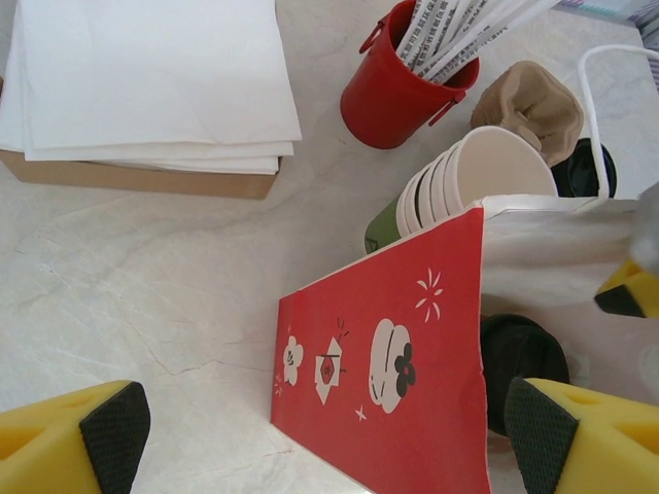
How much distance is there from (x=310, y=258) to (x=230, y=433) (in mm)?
169

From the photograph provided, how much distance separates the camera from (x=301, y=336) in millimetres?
296

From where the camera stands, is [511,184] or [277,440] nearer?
[511,184]

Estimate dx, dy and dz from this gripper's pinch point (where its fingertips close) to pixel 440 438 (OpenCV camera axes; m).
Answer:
(0.040, 0.031, 0.047)

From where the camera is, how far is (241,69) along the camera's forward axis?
348mm

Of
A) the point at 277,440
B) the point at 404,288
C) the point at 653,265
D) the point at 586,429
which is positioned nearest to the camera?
the point at 586,429

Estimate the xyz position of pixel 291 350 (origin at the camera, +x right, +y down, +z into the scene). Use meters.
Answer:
(-0.024, 0.079, 0.313)

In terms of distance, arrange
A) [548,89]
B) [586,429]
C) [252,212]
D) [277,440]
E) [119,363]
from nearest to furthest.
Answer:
[586,429] → [119,363] → [277,440] → [252,212] → [548,89]

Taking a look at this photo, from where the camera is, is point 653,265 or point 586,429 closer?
point 586,429

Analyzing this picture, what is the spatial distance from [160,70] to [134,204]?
114 mm

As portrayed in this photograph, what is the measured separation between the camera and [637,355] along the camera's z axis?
27.0 cm

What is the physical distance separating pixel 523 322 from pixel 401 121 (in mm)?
222

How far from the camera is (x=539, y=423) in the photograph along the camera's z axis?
80 mm

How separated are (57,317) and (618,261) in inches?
15.13

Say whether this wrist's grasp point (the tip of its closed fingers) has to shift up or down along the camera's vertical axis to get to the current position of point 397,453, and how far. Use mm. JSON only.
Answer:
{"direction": "down", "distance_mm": 48}

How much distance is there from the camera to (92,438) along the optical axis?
7.2 cm

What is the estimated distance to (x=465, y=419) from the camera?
5.09 inches

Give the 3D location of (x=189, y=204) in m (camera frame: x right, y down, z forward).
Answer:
(-0.122, -0.040, 0.369)

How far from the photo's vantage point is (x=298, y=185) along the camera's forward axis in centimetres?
40.9

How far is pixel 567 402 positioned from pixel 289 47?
17.94 inches

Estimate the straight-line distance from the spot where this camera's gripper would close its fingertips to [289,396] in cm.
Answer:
22.2

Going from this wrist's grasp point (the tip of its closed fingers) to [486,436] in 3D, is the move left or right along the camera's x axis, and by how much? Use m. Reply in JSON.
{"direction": "right", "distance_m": 0.048}

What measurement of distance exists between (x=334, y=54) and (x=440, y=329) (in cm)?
40.7

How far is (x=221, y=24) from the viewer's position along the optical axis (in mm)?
354

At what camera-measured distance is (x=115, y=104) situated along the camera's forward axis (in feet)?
1.002

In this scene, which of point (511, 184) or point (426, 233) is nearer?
point (426, 233)

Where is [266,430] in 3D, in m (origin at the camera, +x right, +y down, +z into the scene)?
(-0.049, 0.156, 0.344)
